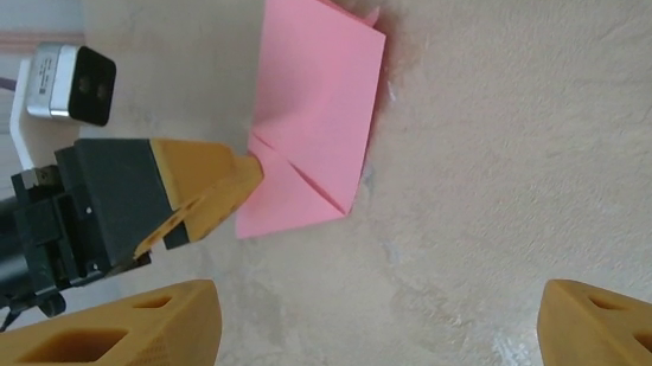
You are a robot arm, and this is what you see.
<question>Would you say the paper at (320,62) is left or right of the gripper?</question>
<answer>left</answer>
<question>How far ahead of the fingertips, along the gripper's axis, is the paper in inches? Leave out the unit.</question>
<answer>7</answer>
